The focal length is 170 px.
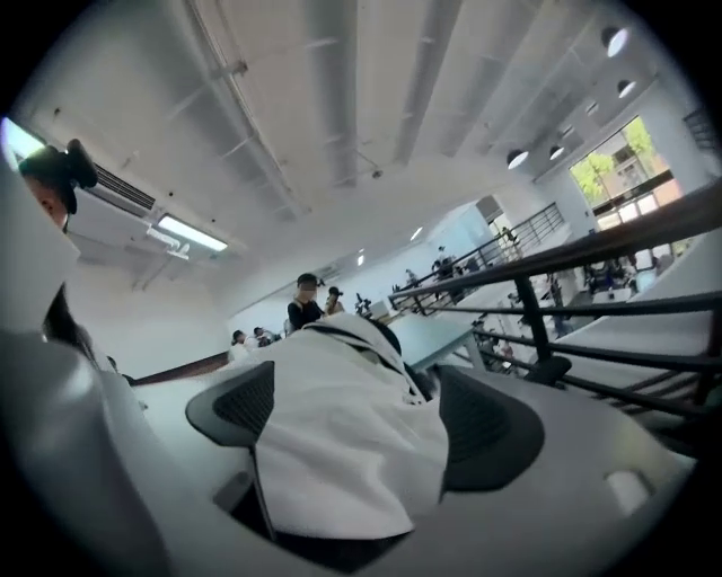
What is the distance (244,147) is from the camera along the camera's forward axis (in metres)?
1.640

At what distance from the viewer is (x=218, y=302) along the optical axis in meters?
3.621

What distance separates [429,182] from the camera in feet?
12.158

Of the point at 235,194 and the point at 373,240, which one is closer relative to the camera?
the point at 235,194

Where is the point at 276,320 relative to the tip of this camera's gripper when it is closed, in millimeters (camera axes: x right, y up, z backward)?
(-2095, -909, -3999)

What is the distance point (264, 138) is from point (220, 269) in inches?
135.63

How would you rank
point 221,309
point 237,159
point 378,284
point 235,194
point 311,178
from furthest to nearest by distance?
point 378,284, point 221,309, point 311,178, point 235,194, point 237,159

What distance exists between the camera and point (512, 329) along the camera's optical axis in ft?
10.378

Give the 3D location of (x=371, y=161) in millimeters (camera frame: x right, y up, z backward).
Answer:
(289, 2645, -3232)

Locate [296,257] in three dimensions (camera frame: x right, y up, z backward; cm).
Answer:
(-140.5, 58.7, -369.7)

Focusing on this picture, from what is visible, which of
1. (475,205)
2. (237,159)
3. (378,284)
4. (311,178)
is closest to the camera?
(237,159)

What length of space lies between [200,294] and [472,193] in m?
7.302

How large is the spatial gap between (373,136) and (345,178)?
99.3cm

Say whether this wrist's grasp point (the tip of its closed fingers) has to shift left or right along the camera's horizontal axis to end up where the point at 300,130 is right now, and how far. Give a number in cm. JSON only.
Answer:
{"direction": "left", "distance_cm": 82.7}

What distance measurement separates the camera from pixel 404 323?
1.763 metres

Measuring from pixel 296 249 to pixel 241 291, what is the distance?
1.701m

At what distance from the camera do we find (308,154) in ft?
7.801

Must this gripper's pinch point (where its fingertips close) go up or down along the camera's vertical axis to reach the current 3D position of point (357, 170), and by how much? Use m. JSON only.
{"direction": "up", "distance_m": 2.367}

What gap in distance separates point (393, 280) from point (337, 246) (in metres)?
3.428

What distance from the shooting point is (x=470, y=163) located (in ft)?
12.097

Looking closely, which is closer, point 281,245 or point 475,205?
point 281,245

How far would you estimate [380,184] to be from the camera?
12.191 feet

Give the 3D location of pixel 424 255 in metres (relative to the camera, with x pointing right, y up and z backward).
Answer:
(2.595, 1.106, -6.367)

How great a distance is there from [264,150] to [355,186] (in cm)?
232.2

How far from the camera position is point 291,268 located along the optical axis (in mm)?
3696

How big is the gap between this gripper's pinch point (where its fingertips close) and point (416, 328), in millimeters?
1447
